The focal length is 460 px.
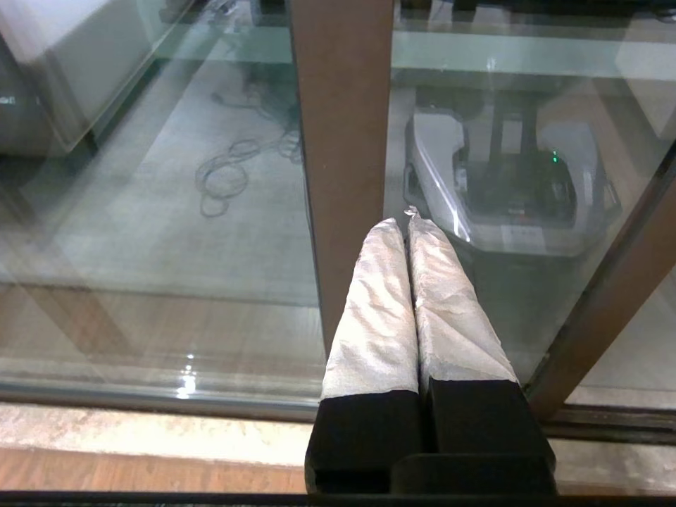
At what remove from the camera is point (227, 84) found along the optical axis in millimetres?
512

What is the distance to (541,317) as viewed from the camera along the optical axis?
2.608 ft

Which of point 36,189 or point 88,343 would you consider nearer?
point 36,189

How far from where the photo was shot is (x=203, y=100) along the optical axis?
0.531 meters

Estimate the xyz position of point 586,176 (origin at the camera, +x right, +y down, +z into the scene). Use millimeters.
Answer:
(306, -95, 547)

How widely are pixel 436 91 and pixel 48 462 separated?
122.2cm

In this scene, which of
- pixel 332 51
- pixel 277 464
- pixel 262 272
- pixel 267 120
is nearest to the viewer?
pixel 332 51

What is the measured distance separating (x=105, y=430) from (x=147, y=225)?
0.709 m

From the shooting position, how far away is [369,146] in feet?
1.494

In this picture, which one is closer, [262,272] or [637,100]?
[637,100]

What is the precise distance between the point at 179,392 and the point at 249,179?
74.9 cm

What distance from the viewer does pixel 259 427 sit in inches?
45.15

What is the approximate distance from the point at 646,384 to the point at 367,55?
1034 mm

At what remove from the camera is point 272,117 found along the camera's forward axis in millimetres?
537

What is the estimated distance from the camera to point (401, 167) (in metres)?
0.503

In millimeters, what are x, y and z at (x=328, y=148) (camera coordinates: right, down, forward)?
(-9, -105, 464)

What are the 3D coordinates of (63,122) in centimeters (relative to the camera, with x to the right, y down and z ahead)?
(-33.0, -15.7, 56.6)

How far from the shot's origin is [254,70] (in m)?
0.493

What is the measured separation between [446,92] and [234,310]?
22.81 inches

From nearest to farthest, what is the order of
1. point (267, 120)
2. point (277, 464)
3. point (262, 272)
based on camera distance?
1. point (267, 120)
2. point (262, 272)
3. point (277, 464)

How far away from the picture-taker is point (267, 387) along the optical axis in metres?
1.113

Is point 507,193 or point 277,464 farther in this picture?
point 277,464

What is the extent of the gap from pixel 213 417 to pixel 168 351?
0.252 m
